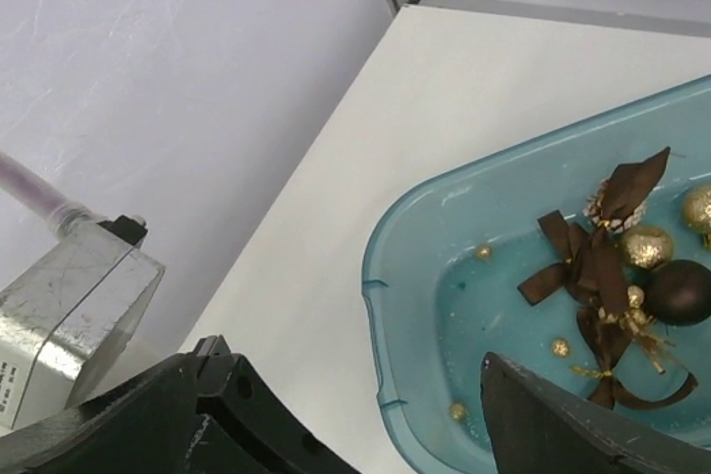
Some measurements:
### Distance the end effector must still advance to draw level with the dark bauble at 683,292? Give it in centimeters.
15.2 centimeters from the fingertips.

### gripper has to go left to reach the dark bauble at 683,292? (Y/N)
N

